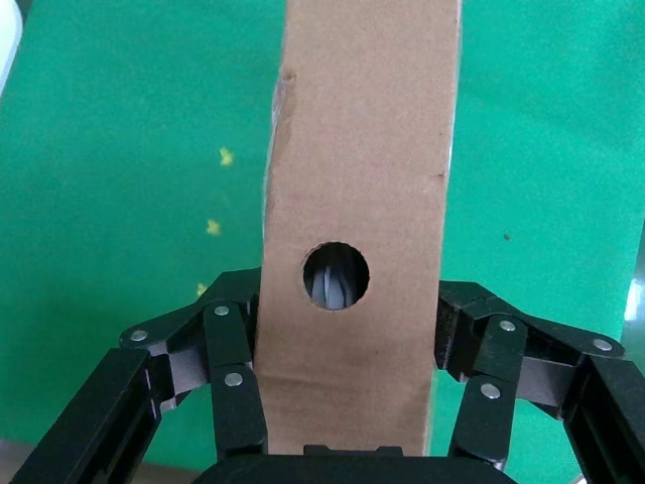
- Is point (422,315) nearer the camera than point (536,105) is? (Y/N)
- Y
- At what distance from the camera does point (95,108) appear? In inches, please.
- about 14.1 in
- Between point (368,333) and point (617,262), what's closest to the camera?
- point (368,333)
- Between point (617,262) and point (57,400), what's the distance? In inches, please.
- about 20.8 in
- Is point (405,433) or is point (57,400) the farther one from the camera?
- point (57,400)
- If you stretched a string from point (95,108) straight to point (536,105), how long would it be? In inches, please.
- about 16.1 in
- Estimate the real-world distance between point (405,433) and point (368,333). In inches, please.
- about 1.2 in
